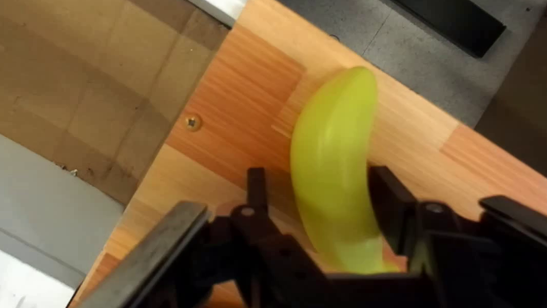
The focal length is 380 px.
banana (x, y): (x=333, y=165)
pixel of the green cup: no green cup in view
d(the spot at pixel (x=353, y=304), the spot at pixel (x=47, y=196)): 23.2 centimeters
